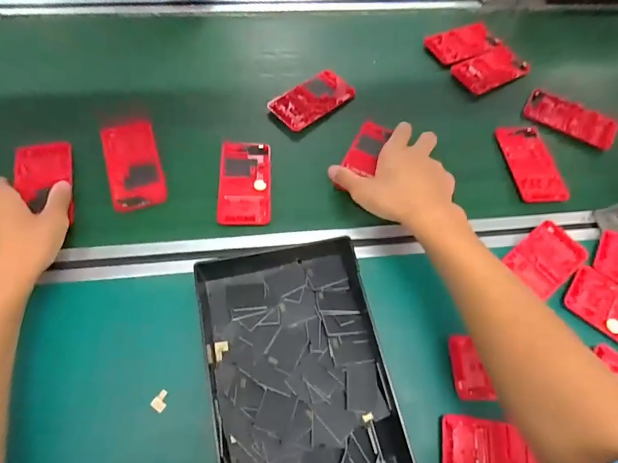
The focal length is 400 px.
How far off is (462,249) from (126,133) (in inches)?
16.69

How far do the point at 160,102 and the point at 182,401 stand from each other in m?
0.372

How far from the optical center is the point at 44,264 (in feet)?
1.234

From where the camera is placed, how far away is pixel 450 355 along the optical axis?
16.43 inches

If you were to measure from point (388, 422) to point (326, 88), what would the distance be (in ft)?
1.434

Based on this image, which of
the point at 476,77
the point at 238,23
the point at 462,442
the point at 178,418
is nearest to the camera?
the point at 462,442

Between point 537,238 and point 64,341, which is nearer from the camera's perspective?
point 64,341

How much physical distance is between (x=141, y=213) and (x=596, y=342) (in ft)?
1.765

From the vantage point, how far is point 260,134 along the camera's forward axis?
77.2cm

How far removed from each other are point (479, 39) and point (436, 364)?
0.519 m

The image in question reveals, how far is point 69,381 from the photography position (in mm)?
392

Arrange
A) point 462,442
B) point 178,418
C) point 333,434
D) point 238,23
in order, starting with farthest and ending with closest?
point 238,23 > point 178,418 > point 462,442 > point 333,434

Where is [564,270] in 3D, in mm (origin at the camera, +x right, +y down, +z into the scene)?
(290, 45, 469)

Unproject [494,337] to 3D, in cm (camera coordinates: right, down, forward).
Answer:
(14.8, 8.5, 32.8)

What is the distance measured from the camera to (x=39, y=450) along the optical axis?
14.33 inches

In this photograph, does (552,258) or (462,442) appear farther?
(552,258)

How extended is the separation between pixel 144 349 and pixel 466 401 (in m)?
0.347

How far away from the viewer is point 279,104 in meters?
0.553

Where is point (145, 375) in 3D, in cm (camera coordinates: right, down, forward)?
(-18.5, 16.3, 44.9)

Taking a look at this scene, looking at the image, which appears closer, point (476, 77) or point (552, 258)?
point (552, 258)

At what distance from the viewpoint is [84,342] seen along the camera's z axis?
0.407 metres

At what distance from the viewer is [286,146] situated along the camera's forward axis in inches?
31.09

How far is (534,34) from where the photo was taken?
852 mm
